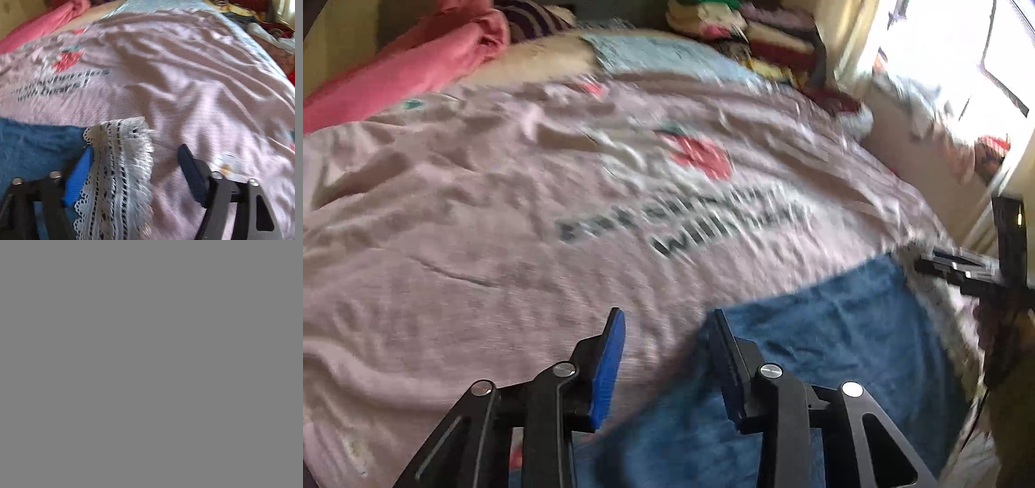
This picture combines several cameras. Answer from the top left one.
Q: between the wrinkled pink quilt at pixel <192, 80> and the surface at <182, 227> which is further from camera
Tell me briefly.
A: The wrinkled pink quilt at pixel <192, 80> is more distant.
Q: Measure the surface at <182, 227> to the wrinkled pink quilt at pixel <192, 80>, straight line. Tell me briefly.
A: About 16.2 centimetres, straight-line.
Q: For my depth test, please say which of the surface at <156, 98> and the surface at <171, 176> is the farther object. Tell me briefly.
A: The surface at <156, 98>, by depth.
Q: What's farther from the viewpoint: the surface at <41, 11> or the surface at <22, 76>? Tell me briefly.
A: The surface at <41, 11> sits farther back.
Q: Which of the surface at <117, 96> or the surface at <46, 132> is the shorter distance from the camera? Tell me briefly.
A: The closer one is the surface at <46, 132>.
